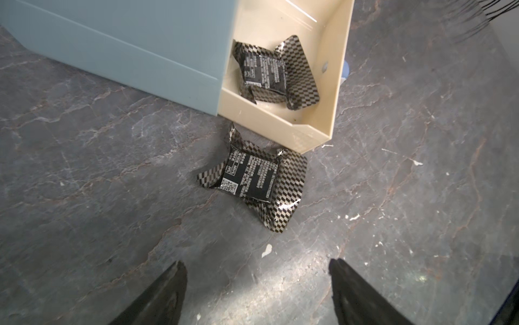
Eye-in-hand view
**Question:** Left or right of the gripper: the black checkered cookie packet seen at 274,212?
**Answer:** right

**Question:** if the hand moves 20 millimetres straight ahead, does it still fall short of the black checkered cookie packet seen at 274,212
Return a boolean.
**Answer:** true

